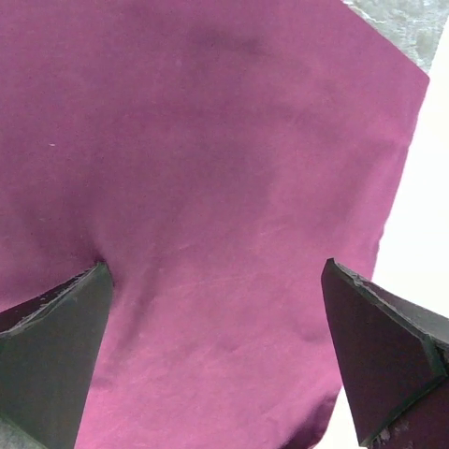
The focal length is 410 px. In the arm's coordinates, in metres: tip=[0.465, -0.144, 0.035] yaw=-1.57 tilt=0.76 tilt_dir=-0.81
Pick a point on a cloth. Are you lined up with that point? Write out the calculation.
Cloth: at (166, 137)
Where the gripper would land if lowered vertically: (181, 247)
Offset right in the picture ≈ -0.005 m
Offset up in the picture ≈ 0.046 m
Picture right, in the arm's axes = (cos(yaw), sin(yaw)) = (cos(-1.57), sin(-1.57)) = (0.001, -1.000)
Picture up, in the arm's axes = (-sin(yaw), cos(yaw)) = (1.000, 0.001)
Move = offset right × picture right + offset up × picture up = -0.005 × (0.001, -1.000) + 0.046 × (1.000, 0.001) = (0.046, 0.005) m
Goal = tip + move = (0.465, -0.144) + (0.046, 0.005) = (0.511, -0.139) m
Distance to move = √(0.046² + 0.005²) = 0.046 m
Lined up (within 0.02 m)? 0.046 ≥ 0.02, so no
